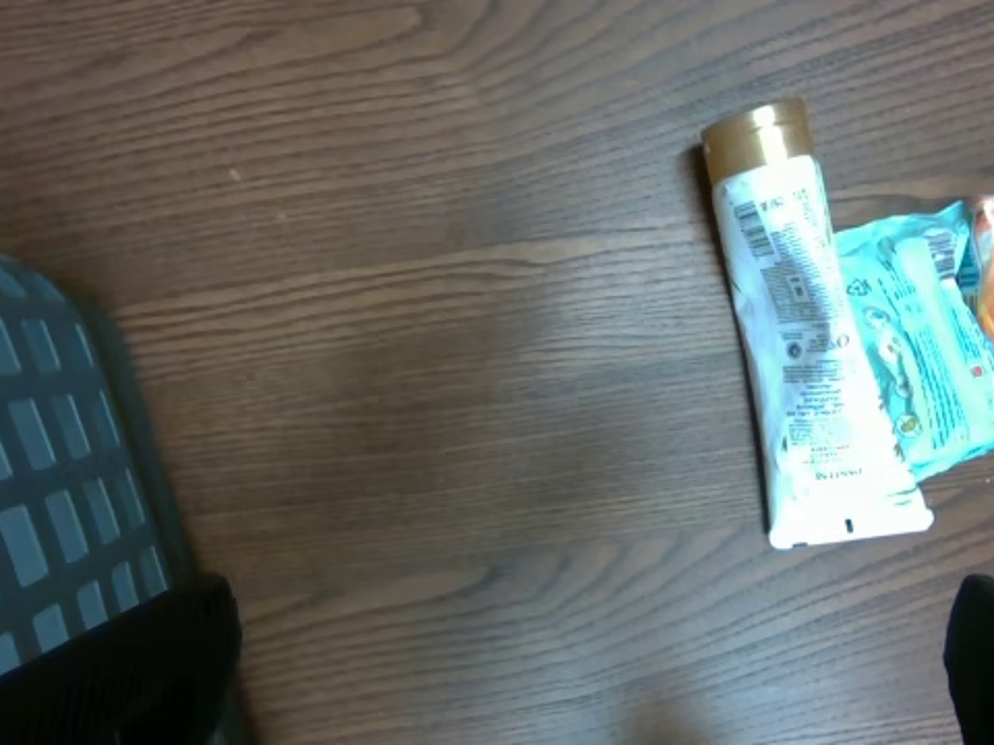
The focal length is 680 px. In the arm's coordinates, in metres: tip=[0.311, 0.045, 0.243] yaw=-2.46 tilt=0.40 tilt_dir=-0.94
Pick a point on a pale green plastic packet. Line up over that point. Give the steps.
Pale green plastic packet: at (953, 400)
Going straight down, the gripper lands at: (566, 413)
Error right in the image ~ 0.182 m
Error up in the image ~ 0.012 m
Image right, in the arm's axes = (cos(yaw), sin(yaw)) = (cos(-2.46), sin(-2.46)) = (-0.777, -0.630)
Image up, in the arm's axes = (-sin(yaw), cos(yaw)) = (0.630, -0.777)
Move = error right * image right + error up * image up = 0.182 * (-0.777, -0.630) + 0.012 * (0.630, -0.777) = (-0.134, -0.124) m
Target = tip + move = (0.311, 0.045) + (-0.134, -0.124) = (0.177, -0.079) m
Distance to move = sqrt((-0.134)**2 + (-0.124)**2) = 0.183 m
Lined up already (within 0.02 m)? 0.183 >= 0.02, so no
